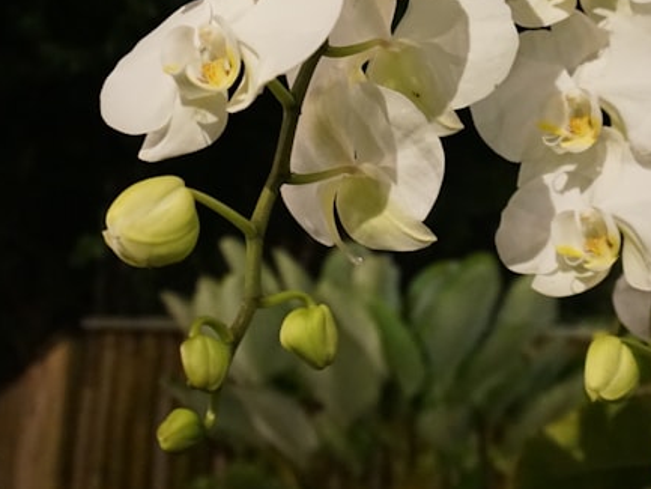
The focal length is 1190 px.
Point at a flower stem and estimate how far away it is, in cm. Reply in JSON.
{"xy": [271, 200], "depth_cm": 37.5}
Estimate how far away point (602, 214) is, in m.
0.399
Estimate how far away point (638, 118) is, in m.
0.404
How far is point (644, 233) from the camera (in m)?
0.398
